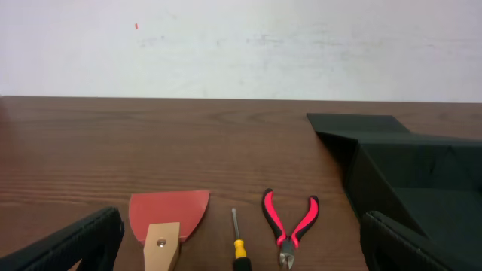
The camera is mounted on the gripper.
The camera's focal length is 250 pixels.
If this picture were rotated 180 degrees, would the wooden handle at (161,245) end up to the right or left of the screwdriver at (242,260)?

right

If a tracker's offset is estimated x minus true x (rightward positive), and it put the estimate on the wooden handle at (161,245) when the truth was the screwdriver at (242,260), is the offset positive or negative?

negative

